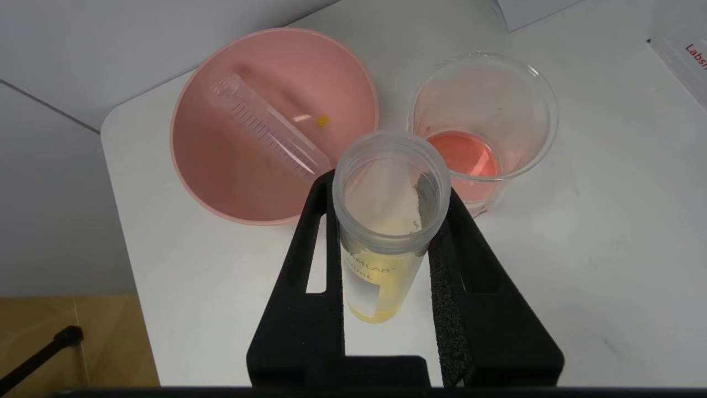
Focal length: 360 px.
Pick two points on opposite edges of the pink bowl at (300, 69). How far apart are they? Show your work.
Actual size: about 14.7 cm
Opposite edges: (197, 201), (336, 42)
Size in the image = sqrt((336 - 197)^2 + (201 - 42)^2) = 211 px
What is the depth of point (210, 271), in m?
0.304
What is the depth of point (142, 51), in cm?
31.6
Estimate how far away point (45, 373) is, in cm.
111.3
